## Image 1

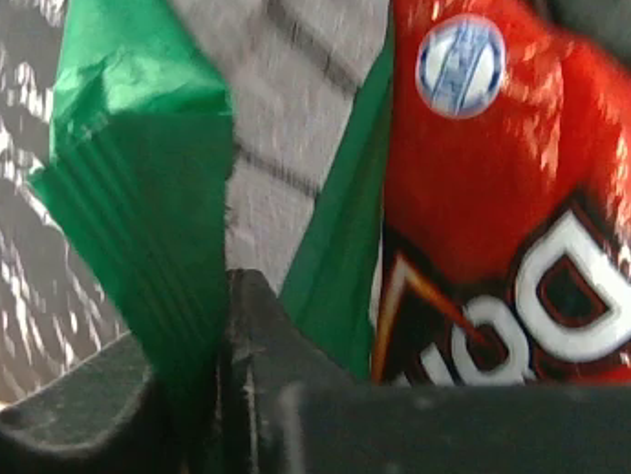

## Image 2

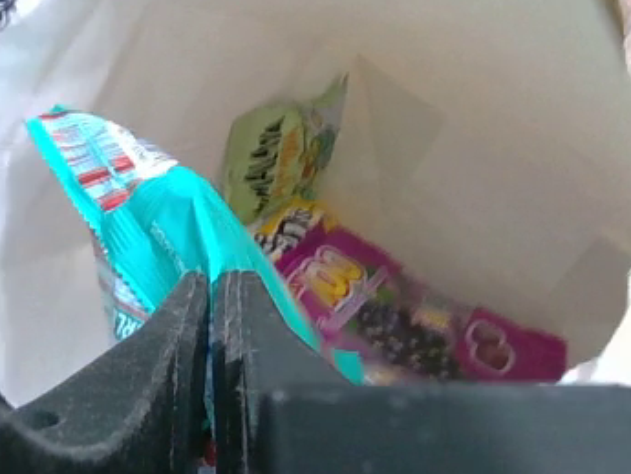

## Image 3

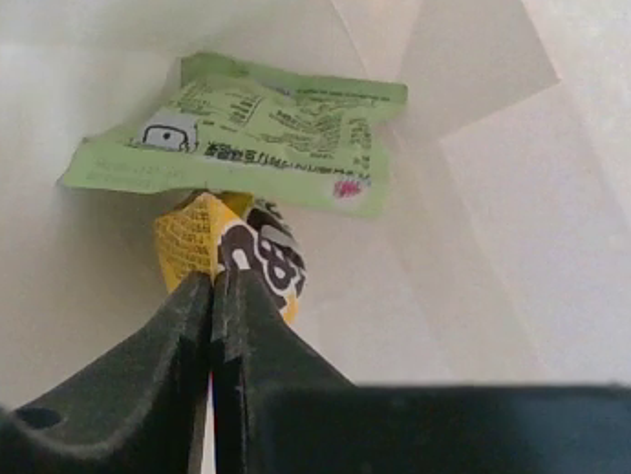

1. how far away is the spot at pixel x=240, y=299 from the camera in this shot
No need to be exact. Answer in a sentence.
I'd estimate 118mm.
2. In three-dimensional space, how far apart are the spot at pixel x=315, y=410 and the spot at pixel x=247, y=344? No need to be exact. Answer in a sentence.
I'd say 56mm.
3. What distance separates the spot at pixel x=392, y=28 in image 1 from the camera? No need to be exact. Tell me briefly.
192mm from the camera.
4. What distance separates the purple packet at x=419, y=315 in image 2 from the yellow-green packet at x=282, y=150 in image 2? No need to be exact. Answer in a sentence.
It comes to 120mm.
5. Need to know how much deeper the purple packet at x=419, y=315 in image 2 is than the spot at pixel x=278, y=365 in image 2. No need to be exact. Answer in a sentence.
My estimate is 299mm.
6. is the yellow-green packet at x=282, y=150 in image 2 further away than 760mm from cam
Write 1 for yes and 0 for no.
0
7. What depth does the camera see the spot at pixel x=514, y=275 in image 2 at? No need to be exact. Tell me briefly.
444mm, roughly.
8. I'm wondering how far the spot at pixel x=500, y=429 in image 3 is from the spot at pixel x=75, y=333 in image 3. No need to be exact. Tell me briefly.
Roughly 194mm in a straight line.
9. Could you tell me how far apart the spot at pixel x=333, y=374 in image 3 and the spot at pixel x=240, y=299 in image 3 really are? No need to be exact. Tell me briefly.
~30mm
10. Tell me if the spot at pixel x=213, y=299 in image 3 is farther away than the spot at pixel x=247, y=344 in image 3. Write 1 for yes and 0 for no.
1
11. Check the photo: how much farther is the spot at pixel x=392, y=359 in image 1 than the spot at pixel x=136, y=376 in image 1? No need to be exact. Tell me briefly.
Roughly 115mm farther from the camera.
